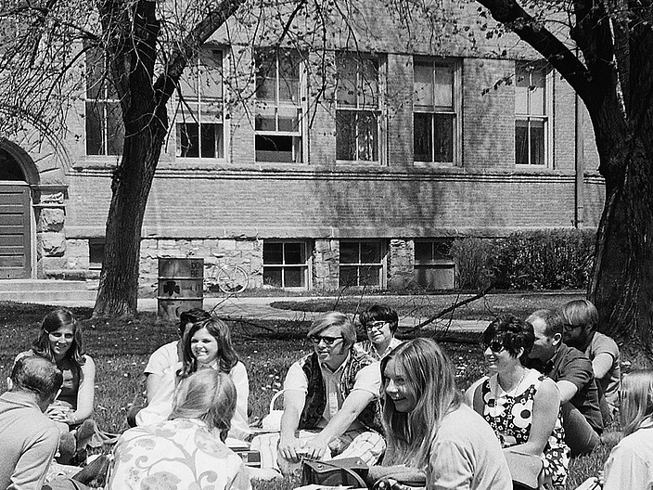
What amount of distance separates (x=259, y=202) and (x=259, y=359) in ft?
45.2

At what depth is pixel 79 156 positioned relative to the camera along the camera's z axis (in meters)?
25.9

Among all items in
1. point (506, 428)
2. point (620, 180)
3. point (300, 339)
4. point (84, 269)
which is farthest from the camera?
point (84, 269)

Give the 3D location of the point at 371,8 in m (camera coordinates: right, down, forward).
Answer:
(1.12, -5.83, 27.98)

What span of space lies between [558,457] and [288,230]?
20.6 metres

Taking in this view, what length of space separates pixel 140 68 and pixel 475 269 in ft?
43.5

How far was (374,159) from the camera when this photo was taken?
94.4 feet

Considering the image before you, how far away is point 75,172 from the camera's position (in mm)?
25737

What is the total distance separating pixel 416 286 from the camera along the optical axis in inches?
1138

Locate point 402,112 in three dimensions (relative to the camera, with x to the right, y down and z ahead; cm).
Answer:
(191, -334, 2849)

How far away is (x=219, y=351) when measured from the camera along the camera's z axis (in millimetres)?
7650

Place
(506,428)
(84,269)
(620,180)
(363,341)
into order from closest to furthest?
(506,428), (363,341), (620,180), (84,269)

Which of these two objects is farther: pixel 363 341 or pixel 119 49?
pixel 119 49

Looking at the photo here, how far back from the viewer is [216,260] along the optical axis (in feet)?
87.8

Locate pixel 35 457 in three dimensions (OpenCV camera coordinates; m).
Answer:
(-1.39, 1.02, 5.39)

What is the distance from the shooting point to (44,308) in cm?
2030

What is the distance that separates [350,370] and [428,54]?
70.8 ft

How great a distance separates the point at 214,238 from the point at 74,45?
6.13 m

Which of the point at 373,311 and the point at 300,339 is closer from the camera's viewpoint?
the point at 373,311

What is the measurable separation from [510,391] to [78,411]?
3.08m

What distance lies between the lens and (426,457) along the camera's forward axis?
200 inches

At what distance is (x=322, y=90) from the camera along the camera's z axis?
15517mm

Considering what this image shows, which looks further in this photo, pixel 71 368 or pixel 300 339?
pixel 300 339
